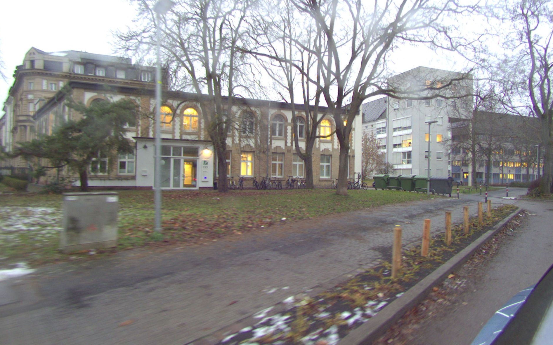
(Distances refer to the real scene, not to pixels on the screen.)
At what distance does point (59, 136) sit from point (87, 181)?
3.09 metres

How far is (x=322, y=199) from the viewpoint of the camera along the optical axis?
1335cm

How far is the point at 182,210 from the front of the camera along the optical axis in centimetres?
931

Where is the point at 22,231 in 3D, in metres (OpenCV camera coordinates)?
(-5.27, 1.18, 5.96)

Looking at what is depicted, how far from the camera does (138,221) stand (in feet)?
24.0

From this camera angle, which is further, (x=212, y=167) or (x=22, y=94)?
(x=22, y=94)

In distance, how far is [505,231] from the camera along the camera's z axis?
25.4ft

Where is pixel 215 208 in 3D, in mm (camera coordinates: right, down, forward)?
(-2073, 1189, 9842)

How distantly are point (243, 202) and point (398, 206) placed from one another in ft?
20.5

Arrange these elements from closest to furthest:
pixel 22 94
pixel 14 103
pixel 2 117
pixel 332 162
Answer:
1. pixel 332 162
2. pixel 22 94
3. pixel 14 103
4. pixel 2 117

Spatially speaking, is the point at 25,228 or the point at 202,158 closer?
the point at 25,228

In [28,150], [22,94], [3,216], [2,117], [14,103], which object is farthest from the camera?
[2,117]

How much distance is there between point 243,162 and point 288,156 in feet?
21.3

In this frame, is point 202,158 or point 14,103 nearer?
point 202,158

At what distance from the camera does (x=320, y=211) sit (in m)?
9.62

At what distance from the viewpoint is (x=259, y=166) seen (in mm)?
26174

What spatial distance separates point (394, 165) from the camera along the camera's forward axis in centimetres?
5592

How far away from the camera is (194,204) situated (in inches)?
452

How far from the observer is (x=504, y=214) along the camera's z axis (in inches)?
393

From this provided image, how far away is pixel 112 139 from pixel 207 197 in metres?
6.29

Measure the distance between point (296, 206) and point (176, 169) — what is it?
15882mm

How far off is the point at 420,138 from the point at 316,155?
31.5 meters

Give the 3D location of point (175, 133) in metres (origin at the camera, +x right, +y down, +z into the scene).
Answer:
(-8.38, -3.15, 23.89)
